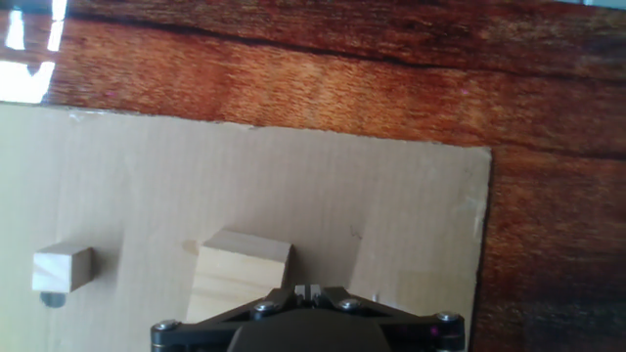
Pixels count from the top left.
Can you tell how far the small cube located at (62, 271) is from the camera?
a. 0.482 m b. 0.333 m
b

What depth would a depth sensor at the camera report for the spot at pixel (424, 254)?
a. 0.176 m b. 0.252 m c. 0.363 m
c

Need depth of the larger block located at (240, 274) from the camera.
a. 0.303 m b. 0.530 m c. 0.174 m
a

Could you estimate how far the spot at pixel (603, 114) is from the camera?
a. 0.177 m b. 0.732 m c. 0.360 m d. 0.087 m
c

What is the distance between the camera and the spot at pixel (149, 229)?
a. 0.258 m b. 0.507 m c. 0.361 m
c

